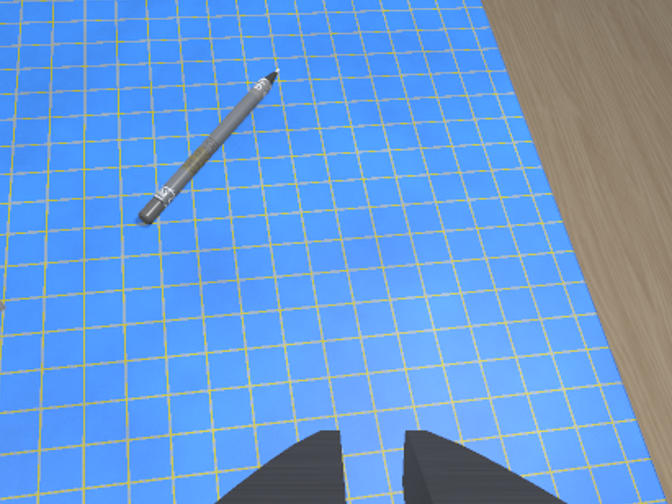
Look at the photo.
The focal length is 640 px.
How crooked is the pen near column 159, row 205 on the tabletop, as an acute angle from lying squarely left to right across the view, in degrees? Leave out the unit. 60
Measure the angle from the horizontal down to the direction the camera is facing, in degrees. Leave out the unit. 58
